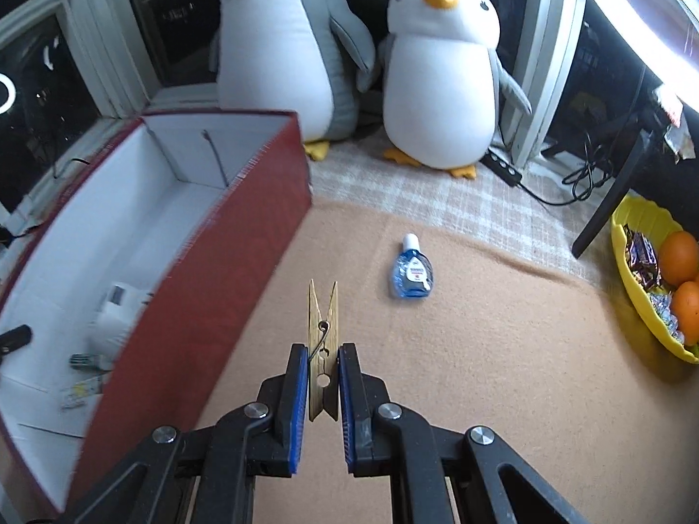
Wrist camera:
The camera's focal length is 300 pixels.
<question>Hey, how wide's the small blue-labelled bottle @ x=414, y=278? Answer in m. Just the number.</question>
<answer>0.030</answer>
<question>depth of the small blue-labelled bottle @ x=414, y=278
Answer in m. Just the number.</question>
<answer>0.217</answer>
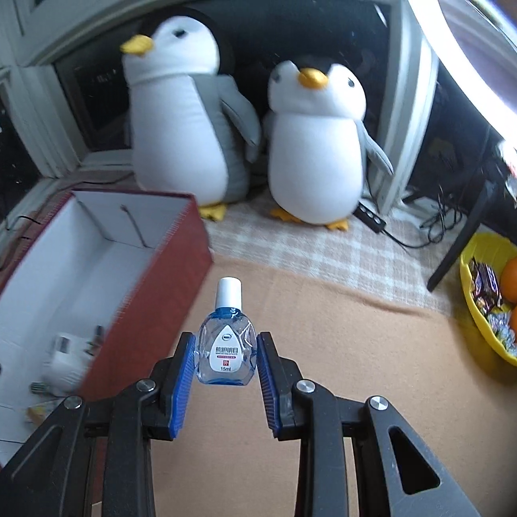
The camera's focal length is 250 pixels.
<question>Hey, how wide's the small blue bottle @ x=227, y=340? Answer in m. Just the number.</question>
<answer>0.029</answer>
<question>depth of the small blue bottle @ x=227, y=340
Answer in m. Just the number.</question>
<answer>0.115</answer>
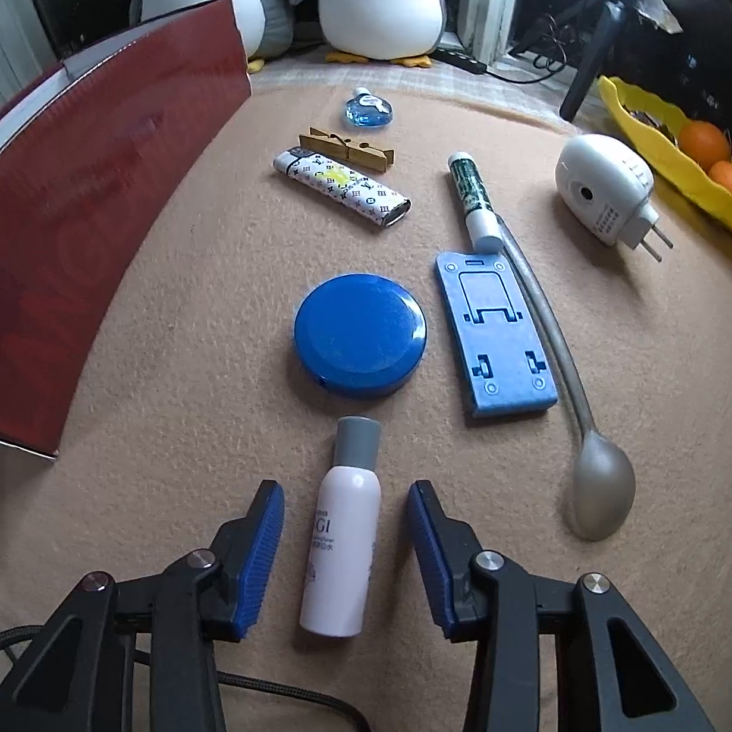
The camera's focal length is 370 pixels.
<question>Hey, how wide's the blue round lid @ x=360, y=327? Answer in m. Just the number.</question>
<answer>0.048</answer>
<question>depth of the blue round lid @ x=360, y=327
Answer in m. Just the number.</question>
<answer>0.133</answer>
